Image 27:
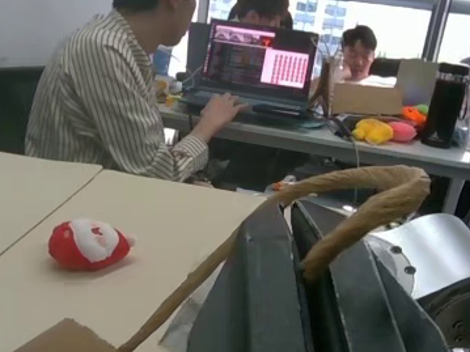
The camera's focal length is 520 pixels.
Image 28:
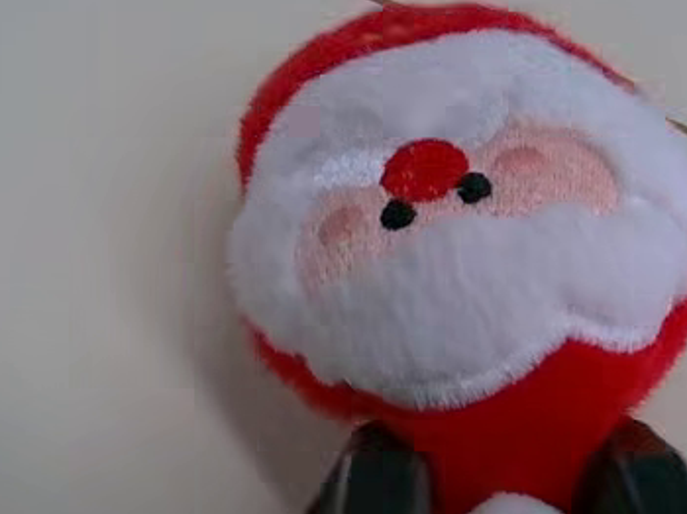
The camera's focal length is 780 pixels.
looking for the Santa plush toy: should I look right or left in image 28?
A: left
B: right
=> B
